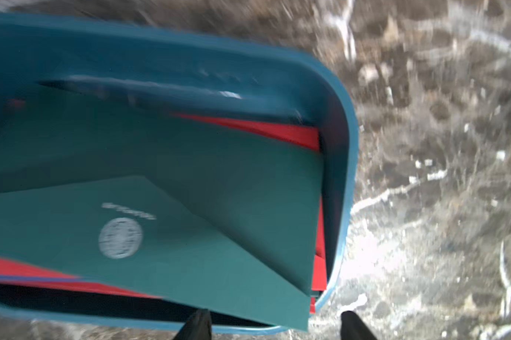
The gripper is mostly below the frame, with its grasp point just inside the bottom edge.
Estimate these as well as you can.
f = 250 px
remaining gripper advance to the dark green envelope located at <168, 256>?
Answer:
around 44 mm
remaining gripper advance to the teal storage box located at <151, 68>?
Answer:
around 130 mm
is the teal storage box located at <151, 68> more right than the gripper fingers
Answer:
no
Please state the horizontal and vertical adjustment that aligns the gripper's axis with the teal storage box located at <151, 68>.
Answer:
left by 84 mm, up by 75 mm
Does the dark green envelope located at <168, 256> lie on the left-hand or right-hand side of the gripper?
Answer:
left
